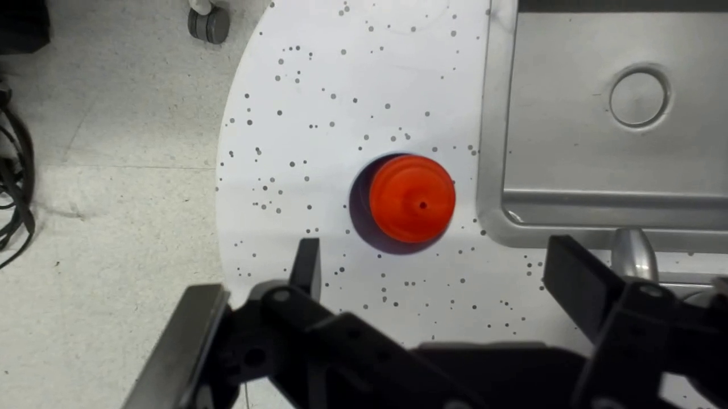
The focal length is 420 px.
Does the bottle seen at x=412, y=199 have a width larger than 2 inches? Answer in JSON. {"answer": false}
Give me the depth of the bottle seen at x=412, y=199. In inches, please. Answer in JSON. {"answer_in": 6.1}
